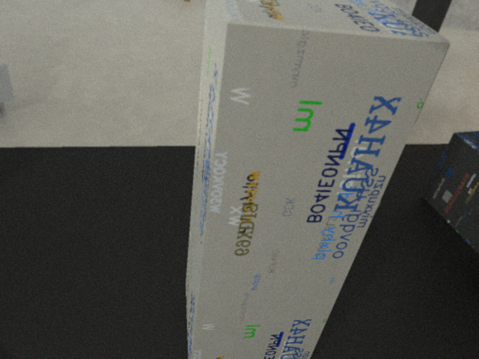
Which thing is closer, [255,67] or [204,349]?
[255,67]

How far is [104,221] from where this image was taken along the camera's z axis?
0.316 metres

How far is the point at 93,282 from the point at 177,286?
0.181ft

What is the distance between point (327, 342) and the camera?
25.8 centimetres

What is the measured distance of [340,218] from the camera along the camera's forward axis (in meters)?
0.157

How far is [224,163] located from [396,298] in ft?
0.717

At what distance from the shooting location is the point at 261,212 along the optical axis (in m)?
0.150

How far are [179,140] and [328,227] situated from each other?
1.467 meters

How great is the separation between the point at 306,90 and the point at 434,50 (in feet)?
0.127

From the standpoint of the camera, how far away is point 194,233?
20.4 centimetres

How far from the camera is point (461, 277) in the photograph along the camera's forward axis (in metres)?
0.318

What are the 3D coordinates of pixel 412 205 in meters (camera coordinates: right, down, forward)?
(0.164, 0.024, 0.383)

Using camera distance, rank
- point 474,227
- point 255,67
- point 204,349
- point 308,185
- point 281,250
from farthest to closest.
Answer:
point 474,227
point 204,349
point 281,250
point 308,185
point 255,67

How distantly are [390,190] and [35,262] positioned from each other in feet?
1.034

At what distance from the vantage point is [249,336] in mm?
202

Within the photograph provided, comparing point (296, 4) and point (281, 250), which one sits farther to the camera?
point (281, 250)

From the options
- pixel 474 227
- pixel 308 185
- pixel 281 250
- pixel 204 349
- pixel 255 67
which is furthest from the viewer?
pixel 474 227

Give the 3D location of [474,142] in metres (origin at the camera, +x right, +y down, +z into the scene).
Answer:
(0.199, -0.031, 0.342)

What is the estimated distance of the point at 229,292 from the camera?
178mm

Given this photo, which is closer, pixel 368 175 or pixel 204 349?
pixel 368 175

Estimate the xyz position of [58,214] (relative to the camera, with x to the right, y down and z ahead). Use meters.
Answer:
(-0.141, 0.027, 0.316)

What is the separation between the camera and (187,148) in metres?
0.411

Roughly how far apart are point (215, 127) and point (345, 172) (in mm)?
50
